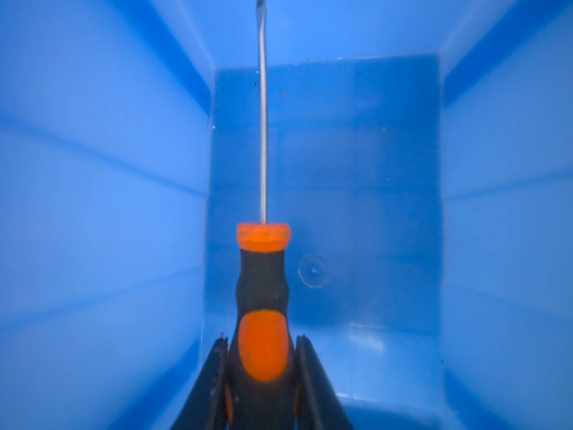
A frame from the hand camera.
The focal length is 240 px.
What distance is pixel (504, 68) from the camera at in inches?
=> 3.6in
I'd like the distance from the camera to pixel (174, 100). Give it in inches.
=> 4.1in
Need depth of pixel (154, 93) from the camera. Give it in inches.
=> 3.6in
